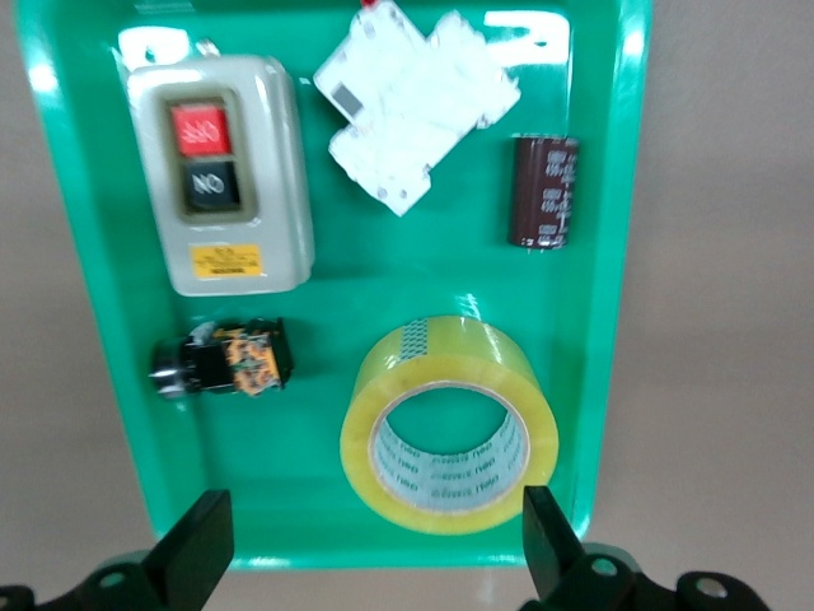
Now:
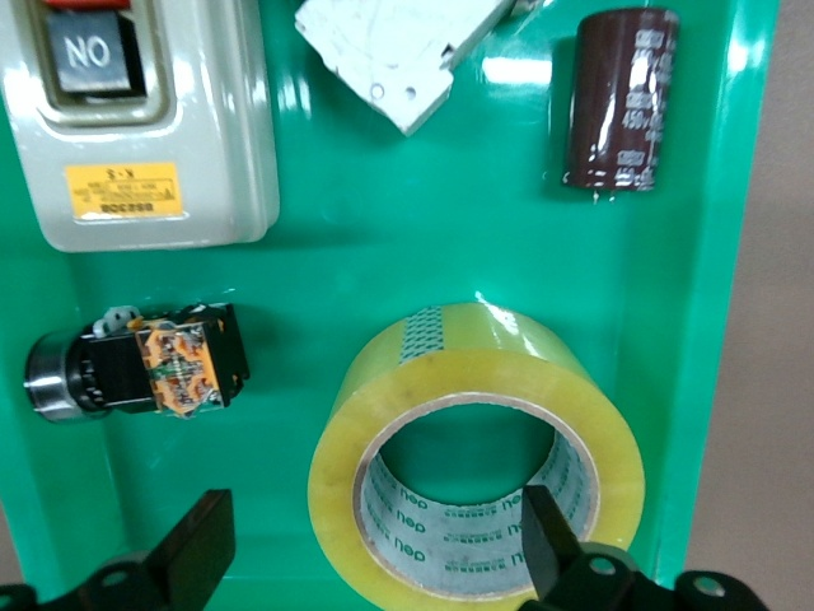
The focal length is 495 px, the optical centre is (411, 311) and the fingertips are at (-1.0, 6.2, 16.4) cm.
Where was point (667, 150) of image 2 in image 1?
[574, 221]
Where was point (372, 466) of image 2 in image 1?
[381, 428]
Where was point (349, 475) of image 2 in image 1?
[366, 434]
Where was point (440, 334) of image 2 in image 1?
[425, 342]
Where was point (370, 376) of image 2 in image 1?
[380, 370]
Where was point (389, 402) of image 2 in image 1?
[392, 387]
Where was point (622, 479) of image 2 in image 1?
[544, 435]
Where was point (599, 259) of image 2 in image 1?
[535, 286]
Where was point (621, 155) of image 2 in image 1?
[541, 228]
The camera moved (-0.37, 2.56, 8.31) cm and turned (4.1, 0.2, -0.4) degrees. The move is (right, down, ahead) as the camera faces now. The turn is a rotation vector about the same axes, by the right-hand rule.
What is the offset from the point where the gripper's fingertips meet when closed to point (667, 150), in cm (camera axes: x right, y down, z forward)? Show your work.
Same point in image 1: (574, 221)
Lens distortion: small
Without the rotation = (574, 221) rotated by (-4.1, -0.2, 0.4) degrees = (571, 258)
Parallax in y = 258 - 150 = 108 px
Pixels from centre = 258 - 311 = -53 px
Depth = (focal length * move down - pixels from centre * move ahead) / parallax = (495 * 2.56 - (-53) * 8.31) / 108 = (1267.2 - (-440.43)) / 108 = 1707.63 / 108 = 15.8 cm
Right of the camera = (x - centre x) * depth / focal length = (667 - 411) * 15.8 / 495 = 8.2 cm
Down from the camera = (y - centre y) * depth / focal length = (150 - 311) * 15.8 / 495 = -5.1 cm
Offset = (right, down, depth) - fingertips = (8.2, -5.1, 15.8) - (-1.0, 6.2, 16.4) = (9.2, -11.3, -0.6) cm
Would the fingertips close on that exact spot? no
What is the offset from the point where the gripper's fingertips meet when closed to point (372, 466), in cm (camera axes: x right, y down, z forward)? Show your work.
Same point in image 1: (381, 428)
Lens distortion: small
Without the rotation = (381, 428) rotated by (-4.1, -0.2, 0.4) degrees = (378, 466)
Parallax in x = 378 - 372 = 6 px, too small to triangulate
Depth ~ 19.5 cm
Right of the camera = (x - centre x) * depth / focal length = (372 - 411) * 19.5 / 495 = -1.5 cm
Down from the camera = (y - centre y) * depth / focal length = (466 - 311) * 19.5 / 495 = 6.1 cm
Offset = (right, down, depth) - fingertips = (-1.5, 6.1, 19.5) - (-1.0, 6.2, 16.4) = (-0.5, -0.1, 3.1) cm
Would the fingertips close on that exact spot? no
